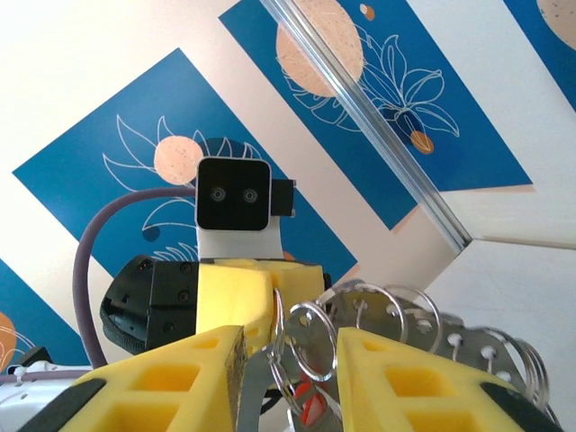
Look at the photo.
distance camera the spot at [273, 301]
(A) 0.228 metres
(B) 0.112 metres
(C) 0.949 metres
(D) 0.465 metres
B
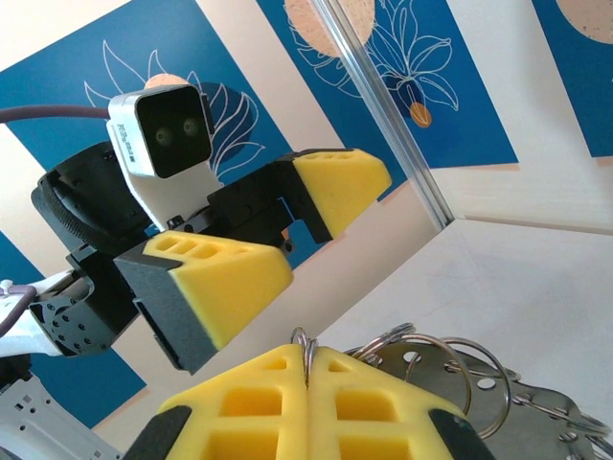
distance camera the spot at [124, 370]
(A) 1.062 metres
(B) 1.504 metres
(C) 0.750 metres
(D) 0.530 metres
C
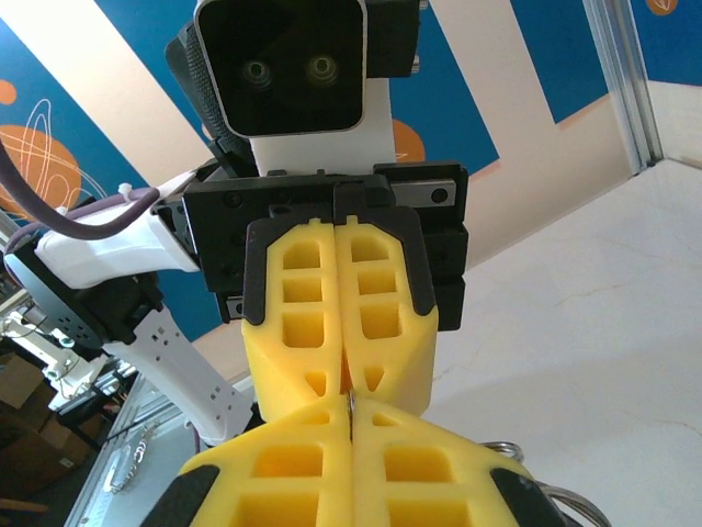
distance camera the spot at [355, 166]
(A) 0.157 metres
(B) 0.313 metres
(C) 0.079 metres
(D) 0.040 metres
A
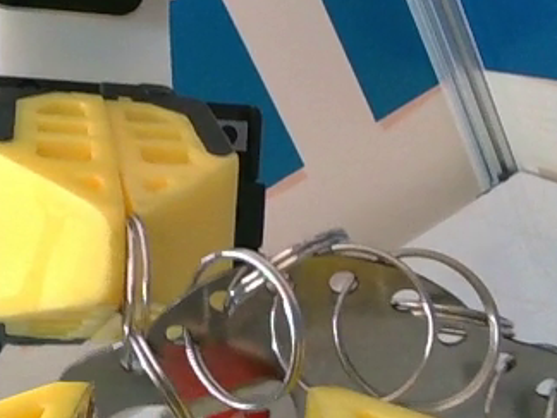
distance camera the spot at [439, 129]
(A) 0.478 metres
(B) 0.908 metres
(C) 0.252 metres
B
